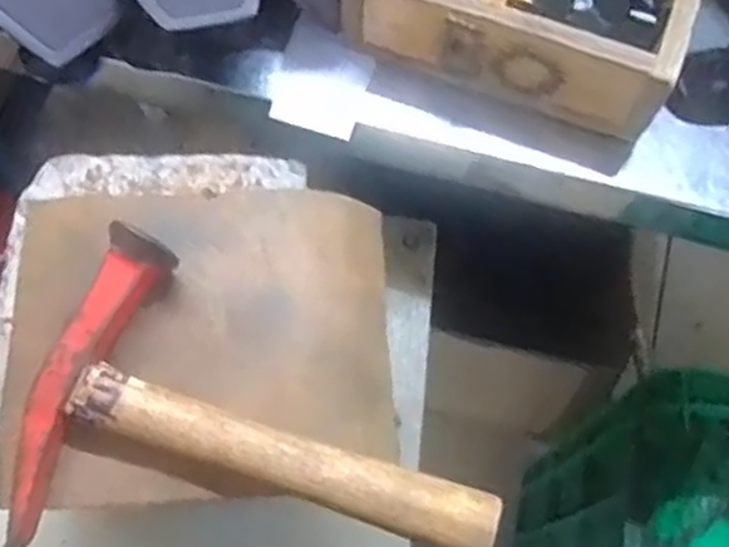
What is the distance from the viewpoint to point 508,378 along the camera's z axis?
40.77 inches

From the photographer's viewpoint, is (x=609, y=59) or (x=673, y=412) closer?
(x=609, y=59)

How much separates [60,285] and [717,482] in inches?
19.36

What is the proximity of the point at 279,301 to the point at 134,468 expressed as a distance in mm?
100

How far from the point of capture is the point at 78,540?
0.503 meters

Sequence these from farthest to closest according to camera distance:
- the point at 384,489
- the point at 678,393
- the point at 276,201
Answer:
the point at 678,393
the point at 276,201
the point at 384,489

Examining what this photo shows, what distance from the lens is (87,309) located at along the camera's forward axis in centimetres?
37.5

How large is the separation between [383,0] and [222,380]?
0.219 m

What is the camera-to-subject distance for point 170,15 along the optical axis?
0.435 m

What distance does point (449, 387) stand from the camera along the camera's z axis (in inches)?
41.59

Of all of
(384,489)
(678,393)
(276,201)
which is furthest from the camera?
(678,393)

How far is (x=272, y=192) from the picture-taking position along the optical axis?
42.9 cm

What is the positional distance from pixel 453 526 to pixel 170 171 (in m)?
0.221

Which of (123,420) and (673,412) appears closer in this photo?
(123,420)

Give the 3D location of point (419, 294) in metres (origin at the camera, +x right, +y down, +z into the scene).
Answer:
(0.036, 0.013, 0.571)

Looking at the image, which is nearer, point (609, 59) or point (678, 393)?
point (609, 59)

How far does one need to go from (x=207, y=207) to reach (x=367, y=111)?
11.8 centimetres

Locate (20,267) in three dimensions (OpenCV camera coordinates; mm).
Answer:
(-168, -3, 409)

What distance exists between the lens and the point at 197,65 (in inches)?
19.85

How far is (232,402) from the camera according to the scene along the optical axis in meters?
0.384

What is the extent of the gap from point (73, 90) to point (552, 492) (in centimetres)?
88.4

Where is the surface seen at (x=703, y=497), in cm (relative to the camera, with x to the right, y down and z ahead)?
(24.6, 16.3, 63.9)

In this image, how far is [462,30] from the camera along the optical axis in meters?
0.452
